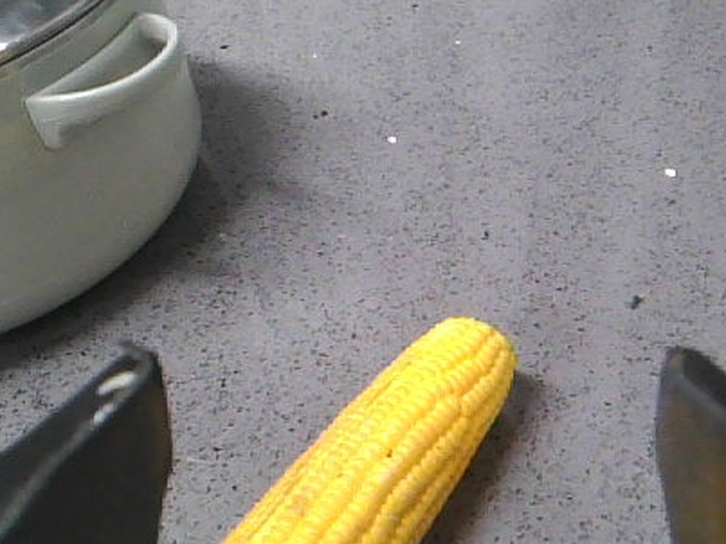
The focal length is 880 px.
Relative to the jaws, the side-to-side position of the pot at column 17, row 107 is 15.1 cm left.
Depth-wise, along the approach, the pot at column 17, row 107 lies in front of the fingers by 23.3 cm.
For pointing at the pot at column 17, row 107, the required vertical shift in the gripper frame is down.
